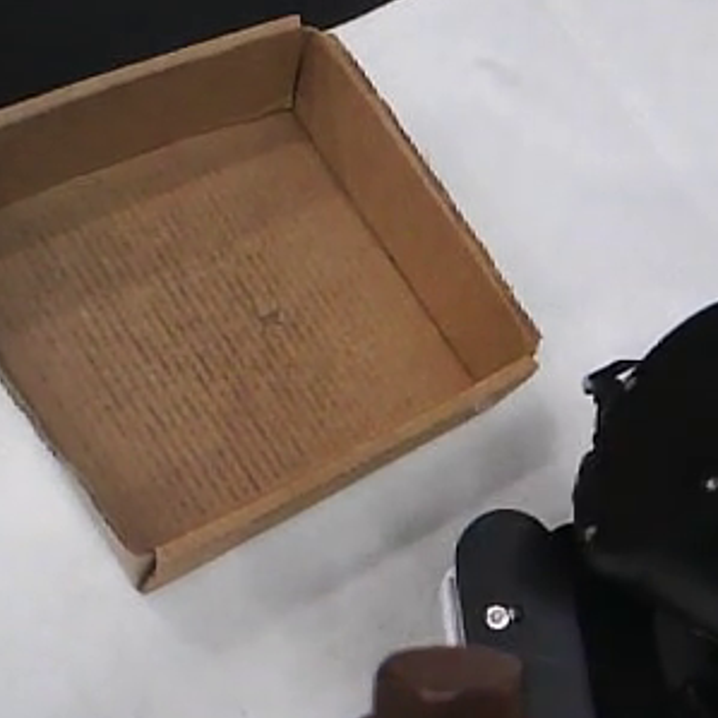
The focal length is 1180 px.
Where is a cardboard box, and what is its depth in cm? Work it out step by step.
Position in the image: (217, 286)
Edge pixels: (110, 74), (343, 486)
Size in pixels = √((343 - 110)² + (486 - 74)²) = 473 px
Real size ≈ 15.9 cm
Depth = focal length × real size / size in pixels = 1180 × 15.9 / 473 = 39.7 cm
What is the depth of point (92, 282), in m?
0.410
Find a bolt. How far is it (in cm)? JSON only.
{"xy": [447, 704], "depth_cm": 10.4}
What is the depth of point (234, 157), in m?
0.445
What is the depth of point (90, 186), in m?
0.422
